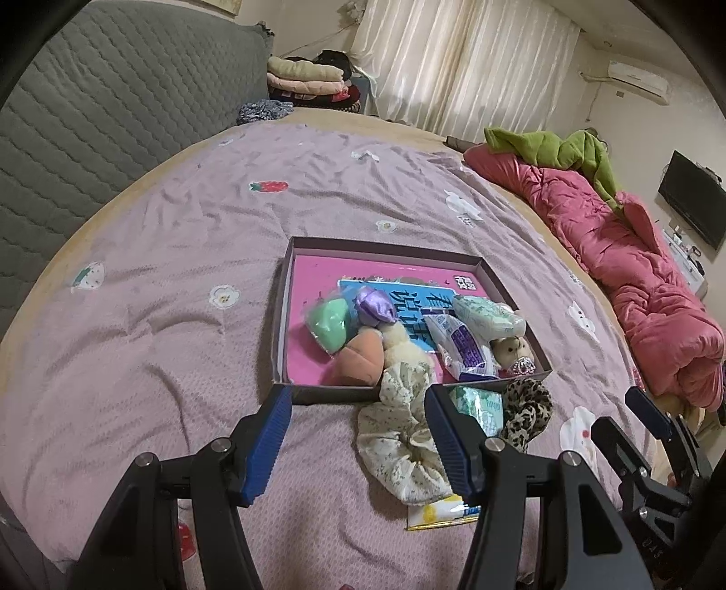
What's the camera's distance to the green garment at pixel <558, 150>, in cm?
Approximately 74.6cm
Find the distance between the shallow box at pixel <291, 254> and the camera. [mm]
Approximately 348mm
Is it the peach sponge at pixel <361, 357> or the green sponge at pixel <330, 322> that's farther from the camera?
The green sponge
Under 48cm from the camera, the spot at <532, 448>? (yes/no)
Yes
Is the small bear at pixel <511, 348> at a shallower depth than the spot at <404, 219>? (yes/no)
Yes
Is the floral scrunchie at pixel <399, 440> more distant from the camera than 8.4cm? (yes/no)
Yes
